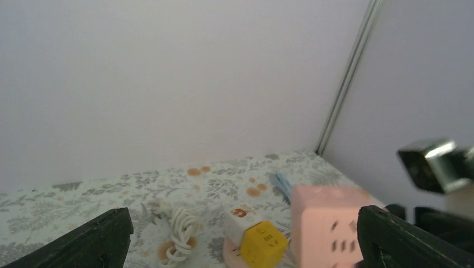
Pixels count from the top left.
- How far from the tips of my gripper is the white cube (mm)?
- 387 millimetres
